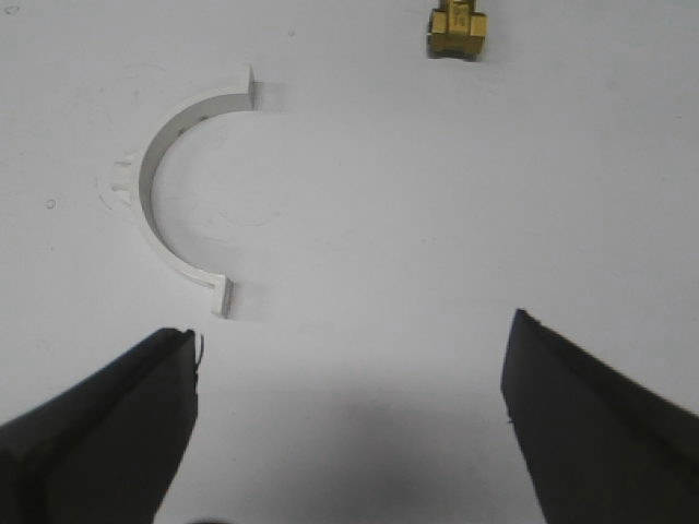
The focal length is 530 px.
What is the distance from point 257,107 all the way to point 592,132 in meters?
0.213

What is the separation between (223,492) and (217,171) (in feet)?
0.585

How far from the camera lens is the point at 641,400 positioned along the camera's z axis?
3.21 inches

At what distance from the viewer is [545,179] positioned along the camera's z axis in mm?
332

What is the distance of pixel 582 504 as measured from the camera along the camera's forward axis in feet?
0.283

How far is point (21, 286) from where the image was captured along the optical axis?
30.1 centimetres

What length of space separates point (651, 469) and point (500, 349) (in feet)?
0.787

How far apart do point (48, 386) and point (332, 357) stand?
15.2 centimetres

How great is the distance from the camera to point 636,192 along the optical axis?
13.04 inches

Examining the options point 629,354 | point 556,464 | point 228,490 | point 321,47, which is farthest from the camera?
point 321,47

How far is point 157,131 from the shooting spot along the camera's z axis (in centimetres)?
31.4

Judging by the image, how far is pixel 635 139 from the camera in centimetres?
34.1

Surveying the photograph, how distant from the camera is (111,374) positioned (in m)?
0.088

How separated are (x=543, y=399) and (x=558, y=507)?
0.72 inches

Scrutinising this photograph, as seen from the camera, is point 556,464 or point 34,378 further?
point 34,378

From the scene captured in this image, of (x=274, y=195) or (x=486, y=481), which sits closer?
(x=486, y=481)

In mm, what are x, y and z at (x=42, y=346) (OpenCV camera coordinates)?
(-167, 59, 293)

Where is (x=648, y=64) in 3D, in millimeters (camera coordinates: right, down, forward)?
(197, -114, 357)

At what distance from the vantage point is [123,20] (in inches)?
13.80

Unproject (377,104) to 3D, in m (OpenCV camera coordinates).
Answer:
(0.017, -0.085, 0.341)

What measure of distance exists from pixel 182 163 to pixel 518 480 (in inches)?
10.26

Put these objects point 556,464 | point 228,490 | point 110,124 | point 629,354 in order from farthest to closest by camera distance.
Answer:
point 110,124 → point 629,354 → point 228,490 → point 556,464
